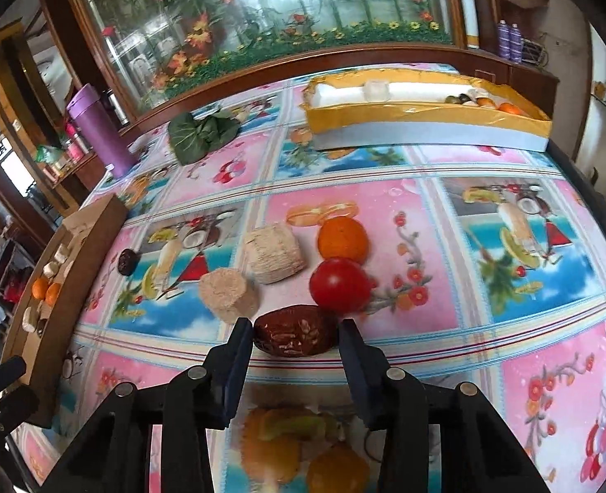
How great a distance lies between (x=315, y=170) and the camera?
228 millimetres

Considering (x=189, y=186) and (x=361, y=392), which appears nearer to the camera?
(x=361, y=392)

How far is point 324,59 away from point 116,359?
122.9cm

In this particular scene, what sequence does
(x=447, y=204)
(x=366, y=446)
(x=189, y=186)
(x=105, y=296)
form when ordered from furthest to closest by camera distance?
(x=189, y=186), (x=105, y=296), (x=447, y=204), (x=366, y=446)

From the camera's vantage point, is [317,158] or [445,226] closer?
[445,226]

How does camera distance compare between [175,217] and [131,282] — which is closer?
[131,282]

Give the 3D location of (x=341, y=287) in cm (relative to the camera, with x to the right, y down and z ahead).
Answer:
(1.9, 2.0, 12.2)

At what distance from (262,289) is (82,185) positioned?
234.8 centimetres

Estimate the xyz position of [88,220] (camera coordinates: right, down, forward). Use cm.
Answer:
(-33.9, -4.7, 29.4)

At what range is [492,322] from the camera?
108 millimetres

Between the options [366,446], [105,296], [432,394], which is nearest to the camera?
[432,394]

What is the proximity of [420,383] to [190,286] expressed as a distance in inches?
6.48

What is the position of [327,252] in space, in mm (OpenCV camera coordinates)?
(14, 3, 143)

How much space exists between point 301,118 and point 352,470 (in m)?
0.371

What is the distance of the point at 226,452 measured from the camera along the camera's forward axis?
0.316ft

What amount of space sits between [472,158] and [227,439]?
29.4cm

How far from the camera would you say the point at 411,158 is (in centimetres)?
21.1

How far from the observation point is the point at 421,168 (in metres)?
0.199

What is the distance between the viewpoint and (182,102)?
1.054 m

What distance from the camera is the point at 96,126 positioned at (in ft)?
1.073

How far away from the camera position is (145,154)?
0.445 metres

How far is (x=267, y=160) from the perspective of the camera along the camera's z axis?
26.1 cm

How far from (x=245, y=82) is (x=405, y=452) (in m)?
1.302
